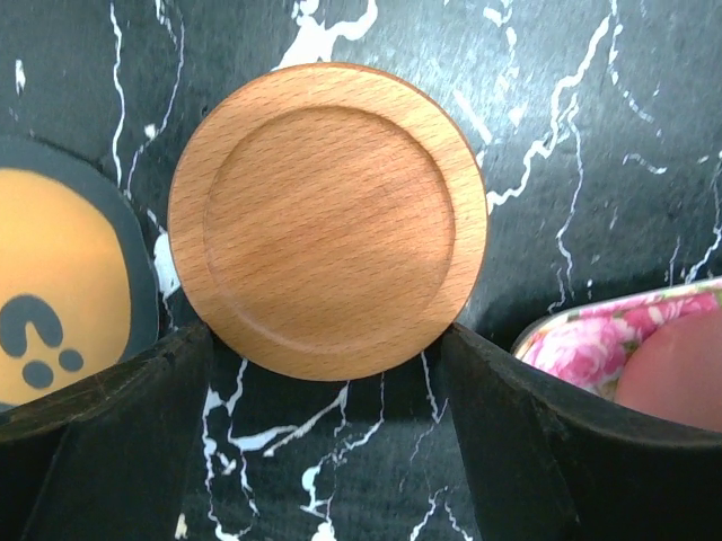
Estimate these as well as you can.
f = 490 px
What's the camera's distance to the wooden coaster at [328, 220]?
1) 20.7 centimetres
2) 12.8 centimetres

2) 12.8 centimetres

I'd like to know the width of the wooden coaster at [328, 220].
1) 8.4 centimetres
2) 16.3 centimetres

1) 8.4 centimetres

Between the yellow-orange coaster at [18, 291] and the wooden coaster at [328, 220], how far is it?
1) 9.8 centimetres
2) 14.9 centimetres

1) 9.8 centimetres

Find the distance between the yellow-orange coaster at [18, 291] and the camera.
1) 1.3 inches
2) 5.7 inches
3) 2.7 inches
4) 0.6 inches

2) 5.7 inches

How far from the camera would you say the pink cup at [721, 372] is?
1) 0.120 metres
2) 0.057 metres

1) 0.120 metres

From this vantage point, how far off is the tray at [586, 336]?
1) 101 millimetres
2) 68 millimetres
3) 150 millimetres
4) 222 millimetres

3) 150 millimetres

